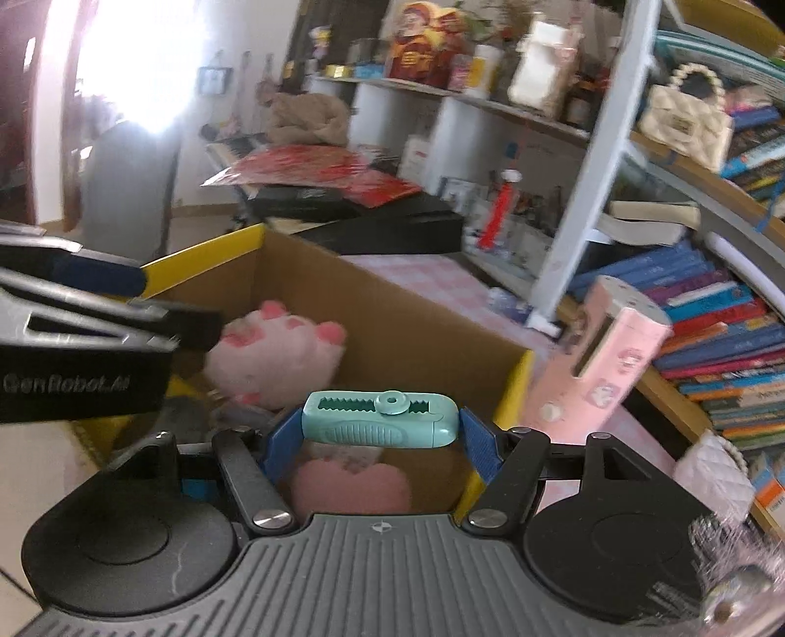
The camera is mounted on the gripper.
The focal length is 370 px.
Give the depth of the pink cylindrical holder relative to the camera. I'd estimate 26 cm.
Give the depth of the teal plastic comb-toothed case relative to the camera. I'd estimate 13 cm.
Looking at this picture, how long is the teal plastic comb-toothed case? Around 6 cm long.
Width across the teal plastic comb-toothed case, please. Probably around 2 cm.
